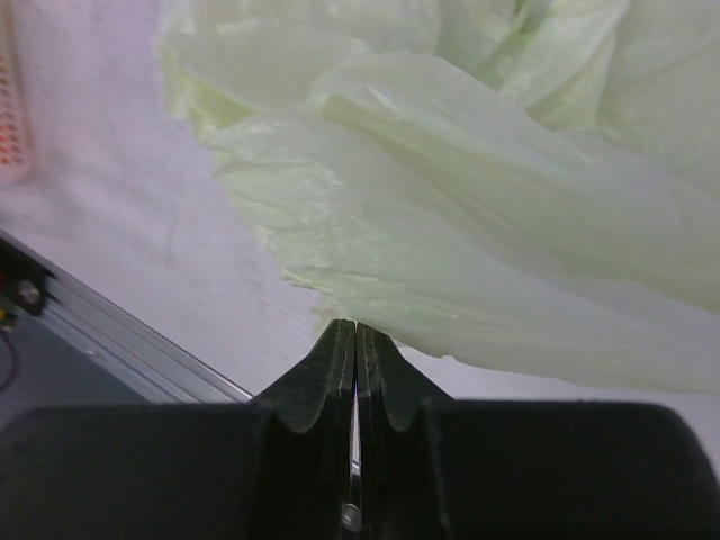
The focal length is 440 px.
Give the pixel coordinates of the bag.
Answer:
(473, 226)

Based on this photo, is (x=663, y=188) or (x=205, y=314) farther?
(x=205, y=314)

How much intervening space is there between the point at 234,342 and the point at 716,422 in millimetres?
353

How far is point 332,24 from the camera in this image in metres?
0.274

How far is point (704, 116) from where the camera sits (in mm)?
219

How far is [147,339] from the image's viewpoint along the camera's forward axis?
0.456 meters

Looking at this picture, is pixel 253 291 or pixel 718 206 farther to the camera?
pixel 253 291

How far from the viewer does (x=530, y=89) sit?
239 mm

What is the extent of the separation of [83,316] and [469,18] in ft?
1.598

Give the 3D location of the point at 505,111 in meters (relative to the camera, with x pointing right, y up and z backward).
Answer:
(0.081, 0.086, -0.241)

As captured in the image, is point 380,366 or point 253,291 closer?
point 380,366

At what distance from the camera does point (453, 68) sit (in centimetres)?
24.4

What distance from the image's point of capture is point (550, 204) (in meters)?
0.246

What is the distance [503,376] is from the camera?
0.993ft

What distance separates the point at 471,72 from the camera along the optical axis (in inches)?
9.99

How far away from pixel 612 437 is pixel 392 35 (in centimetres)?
27.3

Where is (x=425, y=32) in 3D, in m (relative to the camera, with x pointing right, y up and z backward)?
(0.040, 0.137, -0.255)

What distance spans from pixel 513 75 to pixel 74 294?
0.491 m
